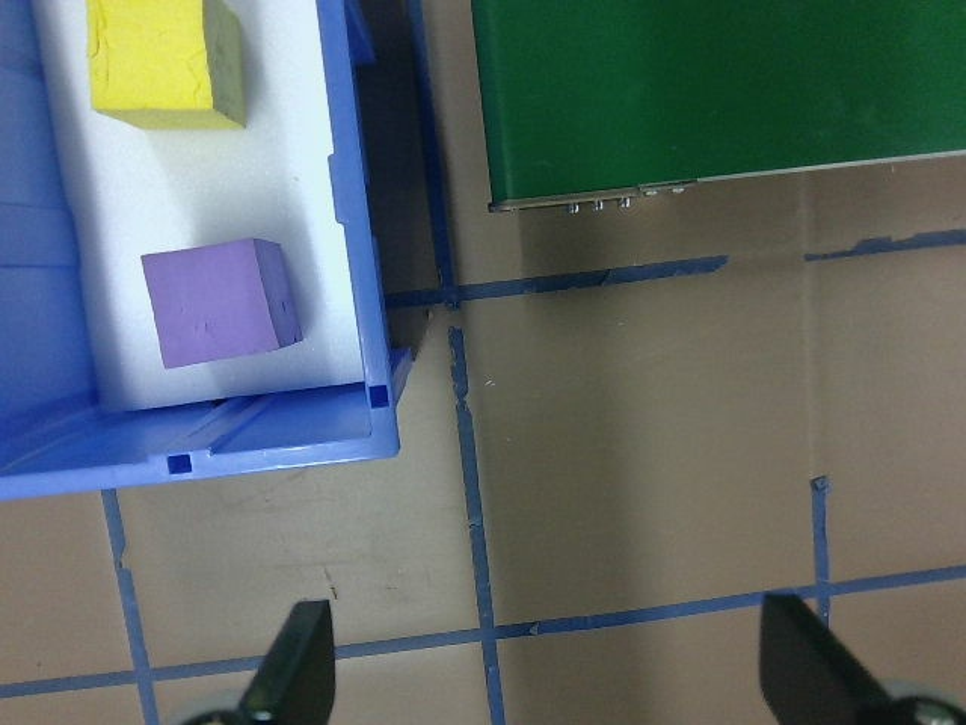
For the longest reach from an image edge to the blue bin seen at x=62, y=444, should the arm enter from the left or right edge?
right
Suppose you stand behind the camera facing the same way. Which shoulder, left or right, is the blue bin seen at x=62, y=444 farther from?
right
